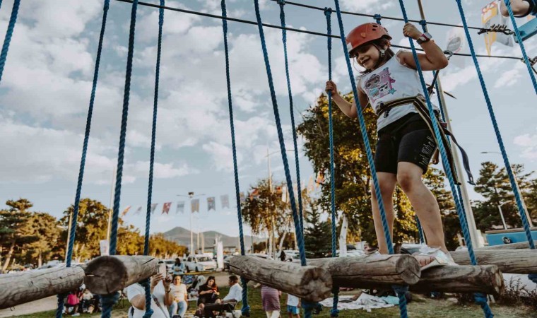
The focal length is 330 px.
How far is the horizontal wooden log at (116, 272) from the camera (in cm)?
124.8
